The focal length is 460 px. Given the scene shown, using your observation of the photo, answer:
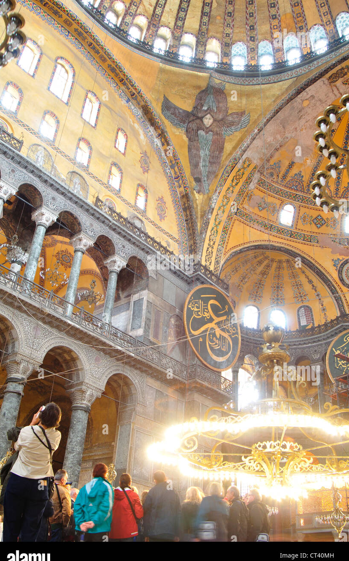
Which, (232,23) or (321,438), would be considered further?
(232,23)

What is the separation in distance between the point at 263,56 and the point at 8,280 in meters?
11.6

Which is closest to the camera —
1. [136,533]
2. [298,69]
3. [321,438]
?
[136,533]

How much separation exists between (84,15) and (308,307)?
465 inches

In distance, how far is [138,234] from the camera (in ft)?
40.2

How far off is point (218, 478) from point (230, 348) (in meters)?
3.84

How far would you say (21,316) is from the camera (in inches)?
340

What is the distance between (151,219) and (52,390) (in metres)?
5.48

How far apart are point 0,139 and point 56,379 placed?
596cm

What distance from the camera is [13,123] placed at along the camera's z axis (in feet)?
33.0

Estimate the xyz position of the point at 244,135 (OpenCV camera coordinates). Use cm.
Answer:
(225, -472, 1488)

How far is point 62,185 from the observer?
10.3m

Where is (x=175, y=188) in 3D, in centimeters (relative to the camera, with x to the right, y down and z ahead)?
(3, -295, 1462)

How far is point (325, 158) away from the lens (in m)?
16.1

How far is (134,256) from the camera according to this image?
12.1 metres

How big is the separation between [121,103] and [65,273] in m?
5.34

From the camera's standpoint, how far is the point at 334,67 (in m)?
13.7

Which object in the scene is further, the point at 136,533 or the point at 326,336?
the point at 326,336

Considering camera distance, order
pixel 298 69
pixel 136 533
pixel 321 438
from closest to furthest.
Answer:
pixel 136 533
pixel 321 438
pixel 298 69

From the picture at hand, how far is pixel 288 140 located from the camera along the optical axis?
15.4 meters

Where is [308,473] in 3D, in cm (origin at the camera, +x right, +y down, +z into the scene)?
(236, 342, 810)

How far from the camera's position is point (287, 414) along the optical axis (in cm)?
674

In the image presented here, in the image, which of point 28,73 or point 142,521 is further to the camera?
point 28,73
